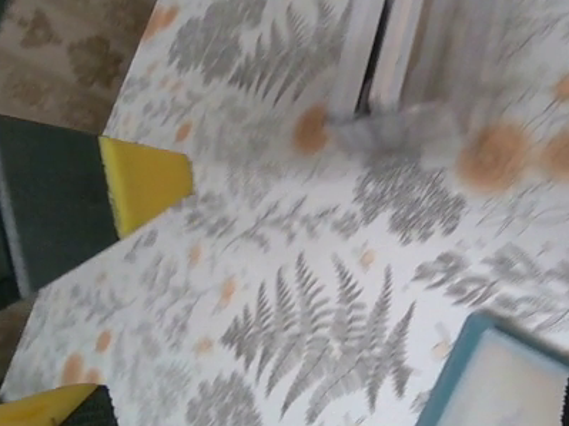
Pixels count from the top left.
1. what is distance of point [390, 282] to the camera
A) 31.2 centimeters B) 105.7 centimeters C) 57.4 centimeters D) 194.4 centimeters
A
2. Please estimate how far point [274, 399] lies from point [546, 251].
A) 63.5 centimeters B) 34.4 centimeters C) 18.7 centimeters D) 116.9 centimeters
C
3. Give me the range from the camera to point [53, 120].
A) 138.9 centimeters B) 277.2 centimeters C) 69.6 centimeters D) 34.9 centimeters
C
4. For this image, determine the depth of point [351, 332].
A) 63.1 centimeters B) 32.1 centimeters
B
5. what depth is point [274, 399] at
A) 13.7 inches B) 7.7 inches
A
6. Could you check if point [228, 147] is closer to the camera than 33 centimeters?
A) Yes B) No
B
